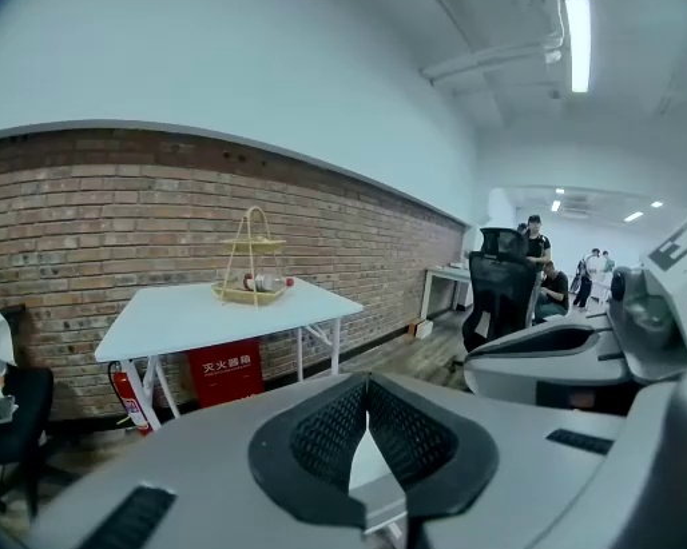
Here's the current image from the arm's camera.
Operator: Give a pixel on a desk, and its distance along the optical axis in m.
Robot: (199, 307), 0.60 m
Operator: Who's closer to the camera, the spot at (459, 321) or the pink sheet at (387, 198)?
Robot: This photo doesn't show any pink sheet.
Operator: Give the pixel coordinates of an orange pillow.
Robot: I can't spot any orange pillow.
